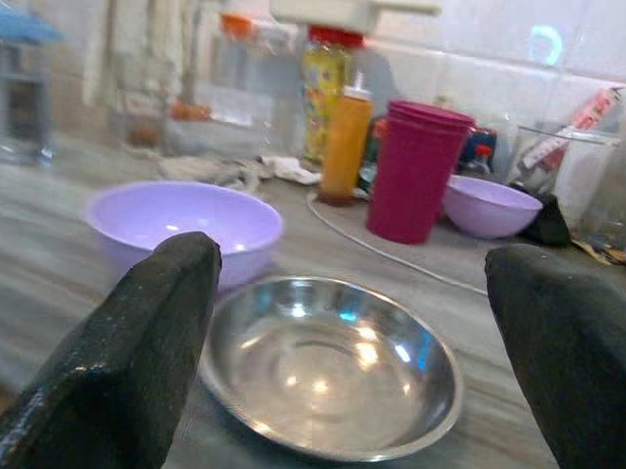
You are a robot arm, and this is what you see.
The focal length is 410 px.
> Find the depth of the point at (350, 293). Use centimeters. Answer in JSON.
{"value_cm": 31.2}
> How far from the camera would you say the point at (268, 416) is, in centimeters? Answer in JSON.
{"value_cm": 22.6}
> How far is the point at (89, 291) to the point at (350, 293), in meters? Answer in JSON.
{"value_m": 0.190}
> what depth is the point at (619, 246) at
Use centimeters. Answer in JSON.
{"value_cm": 64.8}
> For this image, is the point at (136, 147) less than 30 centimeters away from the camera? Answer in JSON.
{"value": false}
